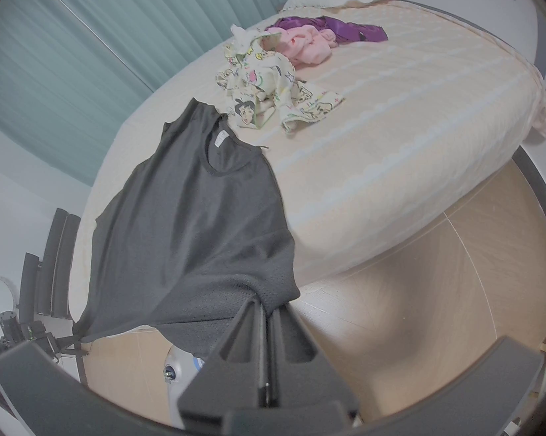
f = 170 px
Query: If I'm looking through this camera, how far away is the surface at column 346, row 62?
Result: It's roughly 0.268 m from the lens.
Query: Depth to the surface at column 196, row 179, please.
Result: Maybe 0.274 m.
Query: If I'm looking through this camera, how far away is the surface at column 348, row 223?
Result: 0.188 m.
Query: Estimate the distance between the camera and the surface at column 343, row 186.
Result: Its depth is about 0.188 m.
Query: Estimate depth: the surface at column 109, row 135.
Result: It's roughly 1.257 m from the lens.
